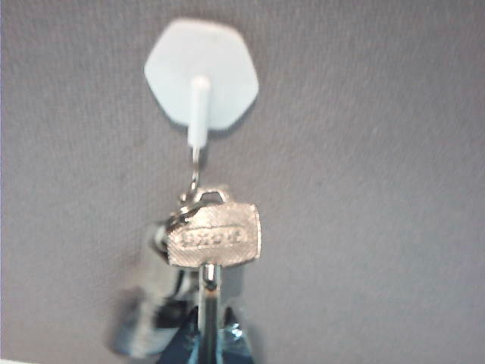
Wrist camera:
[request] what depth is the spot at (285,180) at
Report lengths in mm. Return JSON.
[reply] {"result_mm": 126}
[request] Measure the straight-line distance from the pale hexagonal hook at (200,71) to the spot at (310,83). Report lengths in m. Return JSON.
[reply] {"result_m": 0.032}
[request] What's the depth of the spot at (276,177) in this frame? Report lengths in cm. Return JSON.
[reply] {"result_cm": 12.5}
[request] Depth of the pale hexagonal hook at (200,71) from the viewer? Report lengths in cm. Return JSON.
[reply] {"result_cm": 9.8}
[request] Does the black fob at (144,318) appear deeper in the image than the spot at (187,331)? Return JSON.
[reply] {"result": true}
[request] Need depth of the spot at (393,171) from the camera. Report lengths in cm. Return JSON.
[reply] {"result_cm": 12.1}
